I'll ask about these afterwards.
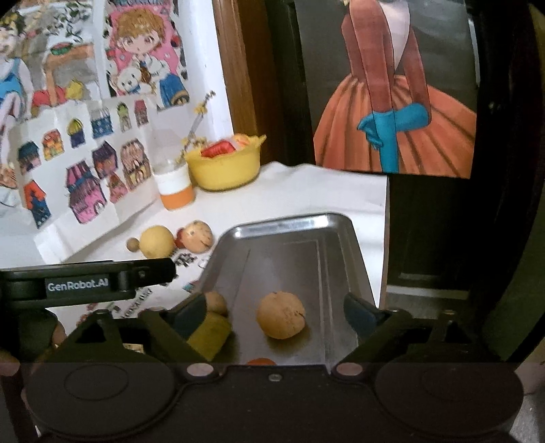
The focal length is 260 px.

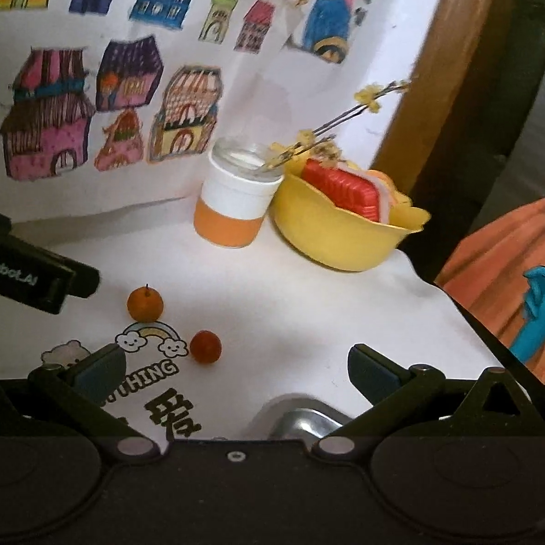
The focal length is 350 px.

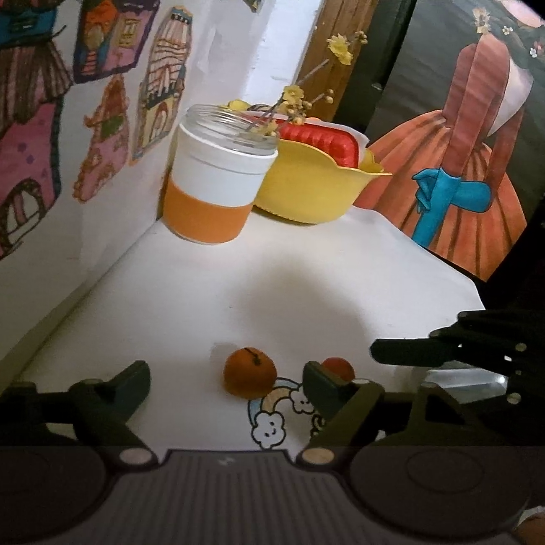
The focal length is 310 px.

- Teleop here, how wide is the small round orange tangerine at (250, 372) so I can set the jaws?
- 3.0 cm
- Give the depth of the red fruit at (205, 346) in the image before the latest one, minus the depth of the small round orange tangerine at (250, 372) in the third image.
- 9.2 cm
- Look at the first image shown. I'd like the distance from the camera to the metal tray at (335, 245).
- 34.5 cm
